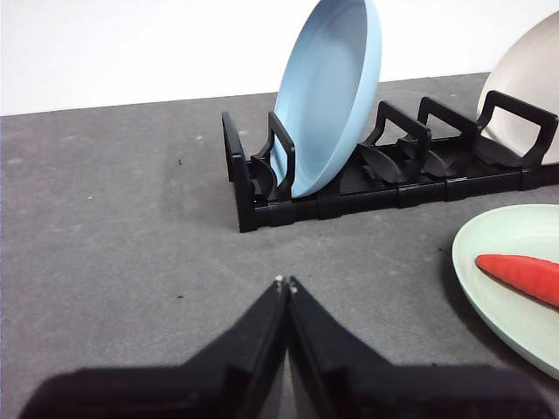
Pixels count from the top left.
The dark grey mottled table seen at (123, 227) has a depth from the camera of 37.5 centimetres.
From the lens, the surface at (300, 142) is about 41.7 centimetres away.
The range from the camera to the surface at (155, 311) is 28.6 centimetres.
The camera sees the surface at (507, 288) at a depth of 29.2 centimetres.
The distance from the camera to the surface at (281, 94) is 44.9 centimetres.
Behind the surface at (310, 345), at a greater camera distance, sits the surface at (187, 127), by 51.0 centimetres.
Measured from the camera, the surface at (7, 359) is 25.4 centimetres away.
